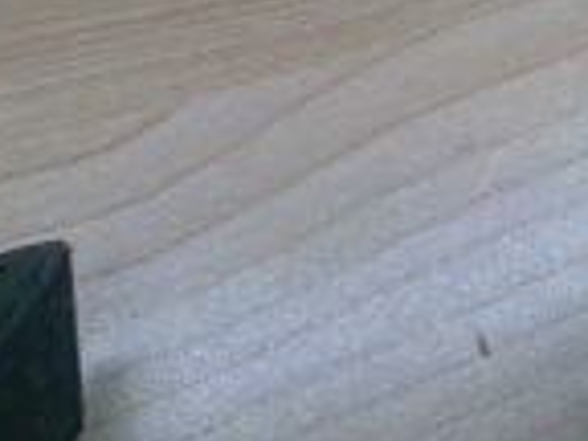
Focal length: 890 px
Am I right that point (x=418, y=67) is closer to the camera than point (x=214, y=402), or not?
Answer:
nope
How far apart, point to point, are point (x=561, y=230) and point (x=336, y=161) (millimeters)?
Answer:
approximately 33 mm
More than 98 mm between the camera and point (x=577, y=124)?
Answer:
yep
From the viewpoint of this shot, is point (x=136, y=42) under 70 mm away?
Answer:
nope
Work out how far point (x=112, y=251) is from the camera's viewpoint. Give it in millimeters.
Answer:
approximately 119 mm
